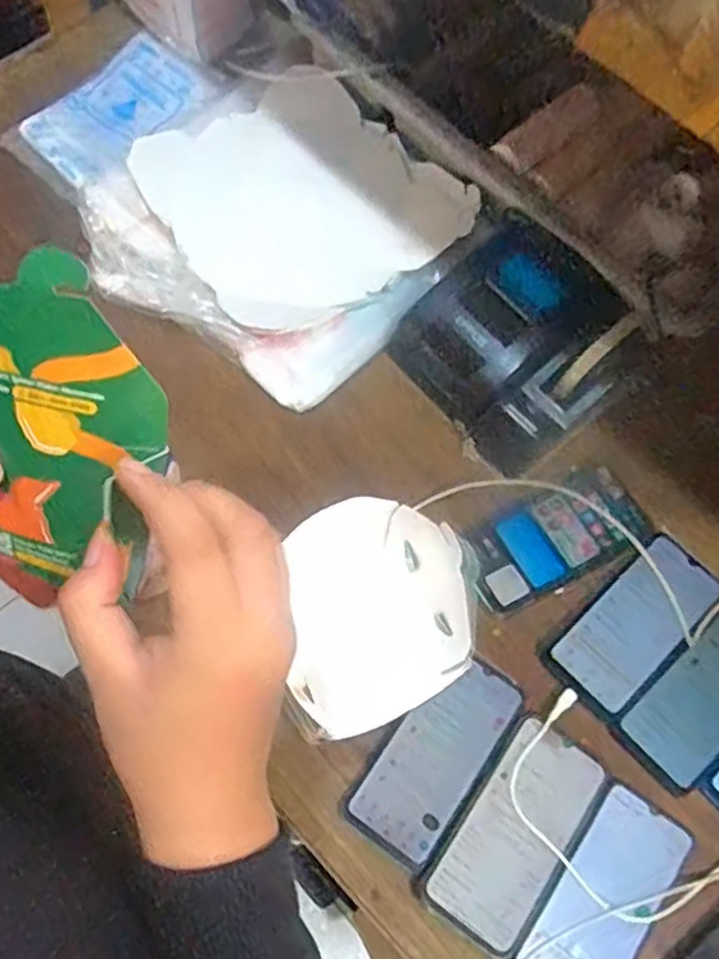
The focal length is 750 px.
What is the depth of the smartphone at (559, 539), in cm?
64.6
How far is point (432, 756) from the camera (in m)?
0.585
